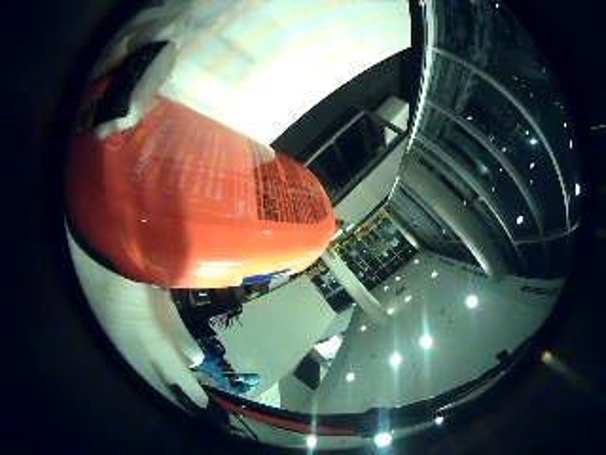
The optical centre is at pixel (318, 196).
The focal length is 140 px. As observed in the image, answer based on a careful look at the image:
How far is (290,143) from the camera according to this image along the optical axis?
3.935 ft

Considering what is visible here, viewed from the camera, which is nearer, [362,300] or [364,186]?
[364,186]

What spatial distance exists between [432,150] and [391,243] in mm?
3521

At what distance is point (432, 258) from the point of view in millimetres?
2813

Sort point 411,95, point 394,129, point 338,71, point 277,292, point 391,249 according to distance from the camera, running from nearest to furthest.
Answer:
point 338,71 < point 394,129 < point 411,95 < point 277,292 < point 391,249

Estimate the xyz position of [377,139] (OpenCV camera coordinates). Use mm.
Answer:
(814, -714, 1948)

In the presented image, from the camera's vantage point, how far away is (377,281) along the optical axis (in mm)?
4201

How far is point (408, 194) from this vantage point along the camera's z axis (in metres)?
3.76

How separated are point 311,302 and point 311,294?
0.620ft

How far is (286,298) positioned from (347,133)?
3.67 meters

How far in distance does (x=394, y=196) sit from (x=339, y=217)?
345.0cm

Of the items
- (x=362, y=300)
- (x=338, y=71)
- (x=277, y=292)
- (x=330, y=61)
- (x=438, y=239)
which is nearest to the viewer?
(x=330, y=61)

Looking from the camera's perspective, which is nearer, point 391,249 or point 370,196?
point 370,196

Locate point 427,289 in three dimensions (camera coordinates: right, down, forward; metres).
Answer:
(2.337, 2.240, 2.268)

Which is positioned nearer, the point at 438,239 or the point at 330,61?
the point at 330,61

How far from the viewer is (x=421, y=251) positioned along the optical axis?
3605 millimetres

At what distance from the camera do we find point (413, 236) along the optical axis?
398.3 cm

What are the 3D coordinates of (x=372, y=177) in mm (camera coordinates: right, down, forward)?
(433, -96, 1194)

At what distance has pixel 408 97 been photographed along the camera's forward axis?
1684 mm

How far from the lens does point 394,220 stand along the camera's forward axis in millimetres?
4470

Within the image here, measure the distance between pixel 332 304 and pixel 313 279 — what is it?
3.455 feet

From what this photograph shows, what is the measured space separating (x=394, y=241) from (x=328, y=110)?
491.1 centimetres

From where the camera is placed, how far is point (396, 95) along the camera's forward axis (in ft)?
5.57
